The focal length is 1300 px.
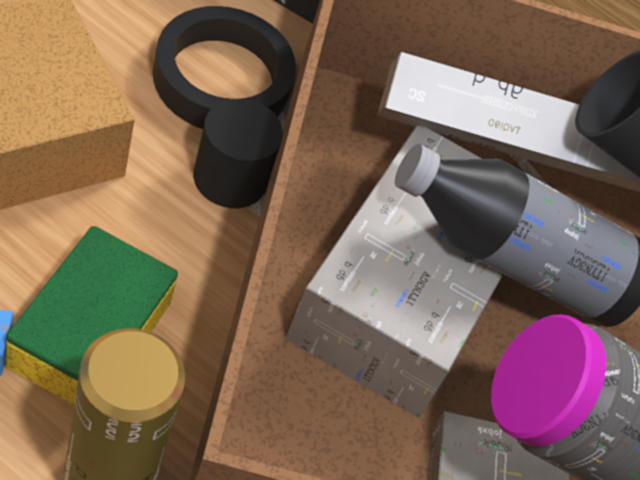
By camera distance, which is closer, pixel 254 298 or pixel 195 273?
pixel 254 298

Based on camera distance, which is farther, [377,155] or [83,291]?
[377,155]

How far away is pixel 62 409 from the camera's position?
78.1 centimetres

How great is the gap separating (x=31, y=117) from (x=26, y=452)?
0.21 meters

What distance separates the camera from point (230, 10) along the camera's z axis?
0.96 metres

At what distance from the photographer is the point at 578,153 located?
0.87 meters

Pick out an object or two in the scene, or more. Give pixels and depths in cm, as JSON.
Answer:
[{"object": "can", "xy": [124, 407], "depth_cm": 64.3}]

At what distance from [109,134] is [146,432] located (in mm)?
249

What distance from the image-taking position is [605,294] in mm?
813

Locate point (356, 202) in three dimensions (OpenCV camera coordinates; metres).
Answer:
(0.026, -0.026, 0.915)

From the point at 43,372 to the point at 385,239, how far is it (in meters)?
0.23

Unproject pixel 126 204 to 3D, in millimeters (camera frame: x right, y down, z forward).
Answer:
(-130, -24, 875)

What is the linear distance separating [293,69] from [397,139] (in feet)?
0.30

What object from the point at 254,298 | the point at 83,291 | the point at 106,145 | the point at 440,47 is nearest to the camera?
the point at 254,298

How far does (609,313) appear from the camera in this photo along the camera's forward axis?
82.3cm

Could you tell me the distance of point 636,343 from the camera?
0.90 meters

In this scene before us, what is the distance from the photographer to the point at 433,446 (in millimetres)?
811

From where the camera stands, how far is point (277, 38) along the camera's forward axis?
958 millimetres
